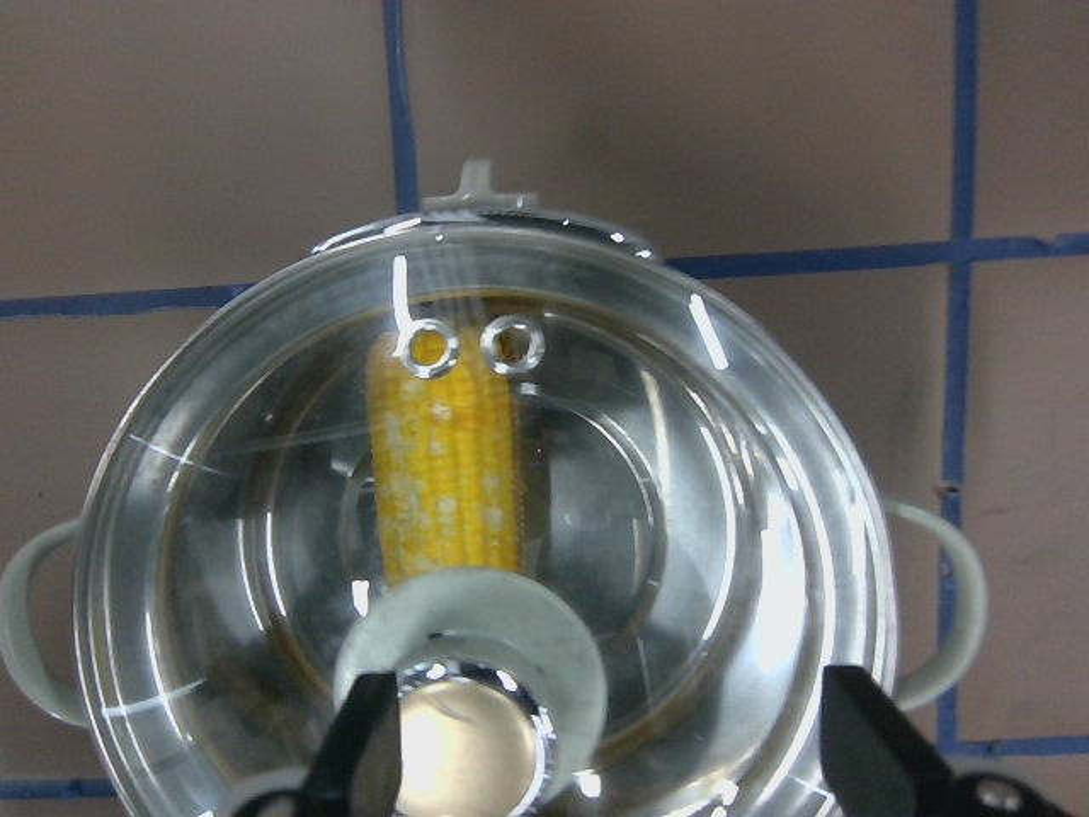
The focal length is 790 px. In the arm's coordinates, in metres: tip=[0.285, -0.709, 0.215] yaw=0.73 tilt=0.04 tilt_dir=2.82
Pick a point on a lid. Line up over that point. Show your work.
Lid: at (463, 390)
Going straight down, the gripper lands at: (585, 514)
Error right in the image ≈ -0.040 m
Error up in the image ≈ 0.057 m
Image right, in the arm's axes = (cos(yaw), sin(yaw)) = (cos(0.73), sin(0.73)) = (0.745, 0.667)
Image up, in the arm's axes = (-sin(yaw), cos(yaw)) = (-0.667, 0.745)
Move = error right · image right + error up · image up = -0.040 · (0.745, 0.667) + 0.057 · (-0.667, 0.745) = (-0.068, 0.016) m
Goal = tip + move = (0.285, -0.709) + (-0.068, 0.016) = (0.217, -0.693) m
Length of the move = √((-0.068)² + 0.016²) = 0.070 m
Already lined up (within 0.02 m)? 0.070 ≥ 0.02, so no
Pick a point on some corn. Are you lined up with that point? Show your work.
Corn: at (448, 489)
Going straight down, the gripper lands at: (585, 514)
Error right in the image ≈ -0.047 m
Error up in the image ≈ 0.024 m
Image right, in the arm's axes = (cos(yaw), sin(yaw)) = (cos(0.73), sin(0.73)) = (0.745, 0.667)
Image up, in the arm's axes = (-sin(yaw), cos(yaw)) = (-0.667, 0.745)
Move = error right · image right + error up · image up = -0.047 · (0.745, 0.667) + 0.024 · (-0.667, 0.745) = (-0.051, -0.013) m
Goal = tip + move = (0.285, -0.709) + (-0.051, -0.013) = (0.234, -0.722) m
Length of the move = √((-0.051)² + (-0.013)²) = 0.053 m
Lined up (within 0.02 m)? 0.053 ≥ 0.02, so no
